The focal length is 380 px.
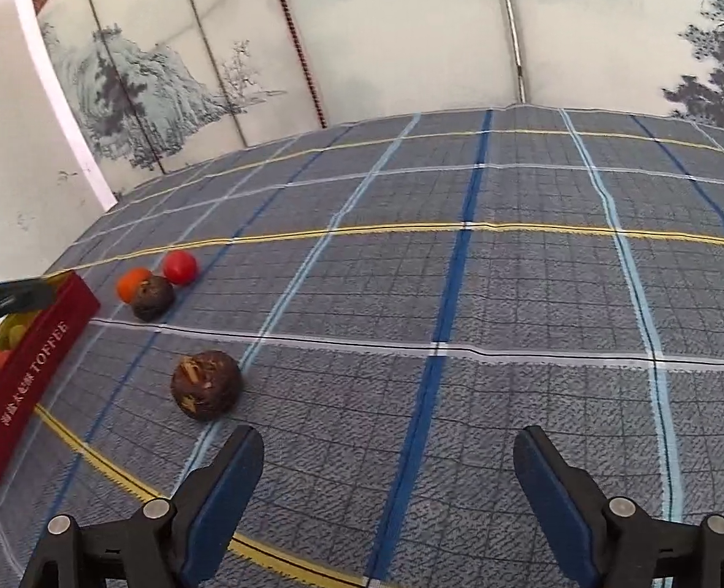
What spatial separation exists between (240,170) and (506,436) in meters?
0.534

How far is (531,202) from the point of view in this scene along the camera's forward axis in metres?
0.252

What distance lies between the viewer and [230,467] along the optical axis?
8.4 centimetres

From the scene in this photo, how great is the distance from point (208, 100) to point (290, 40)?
541 millimetres

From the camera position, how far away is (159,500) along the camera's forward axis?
68 millimetres

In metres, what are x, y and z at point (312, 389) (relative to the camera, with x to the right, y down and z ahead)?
(-0.024, 0.045, 0.177)

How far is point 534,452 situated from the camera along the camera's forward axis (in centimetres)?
8.6

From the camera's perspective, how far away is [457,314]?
187 millimetres

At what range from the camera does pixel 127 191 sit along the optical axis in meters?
1.623

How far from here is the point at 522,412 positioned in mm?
135

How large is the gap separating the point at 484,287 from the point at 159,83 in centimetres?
153.8

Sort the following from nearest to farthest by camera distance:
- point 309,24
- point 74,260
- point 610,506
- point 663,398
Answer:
point 610,506 → point 663,398 → point 74,260 → point 309,24

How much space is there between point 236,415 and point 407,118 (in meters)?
0.482

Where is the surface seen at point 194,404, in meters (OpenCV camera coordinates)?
(-0.085, 0.053, 0.170)

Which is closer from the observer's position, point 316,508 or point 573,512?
point 573,512

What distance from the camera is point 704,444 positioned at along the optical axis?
0.093m

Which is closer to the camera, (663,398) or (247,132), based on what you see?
(663,398)

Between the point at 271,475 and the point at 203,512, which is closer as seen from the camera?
the point at 203,512

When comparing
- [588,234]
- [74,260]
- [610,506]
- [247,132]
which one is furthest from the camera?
[247,132]

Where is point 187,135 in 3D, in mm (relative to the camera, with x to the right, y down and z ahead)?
(-702, -642, 1305)

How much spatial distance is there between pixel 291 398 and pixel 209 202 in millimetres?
374

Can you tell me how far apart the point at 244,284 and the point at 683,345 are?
277 mm

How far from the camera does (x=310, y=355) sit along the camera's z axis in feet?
0.638
